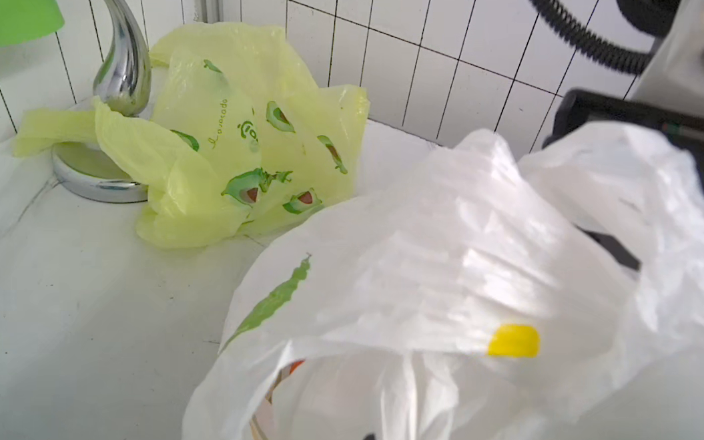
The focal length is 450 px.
Prompt: Would you say the yellow-green bag at (245, 145) lies more than 84cm from where the camera is? True or false?
Response: False.

Prompt: Would you say the chrome stand at (117, 27) lies more than 60cm from where the camera is? True or false?
Response: False.

Prompt: Would you say point (508, 304) lies more than 20cm from where the camera is? True or false?
Response: False.

Prompt: Would you say point (180, 65) lies more than 86cm from where the camera is? True or false?
Response: False.

Prompt: Would you say point (184, 189) lies more than 17cm from where the camera is? True or false?
Response: True.

Prompt: Would you say point (416, 62) lies more than 100cm from where the camera is? True or false?
Response: False.

Prompt: How far is the yellow-green bag at (245, 145) from point (184, 189)? Report lengths in cm. Number only.
Response: 9.0

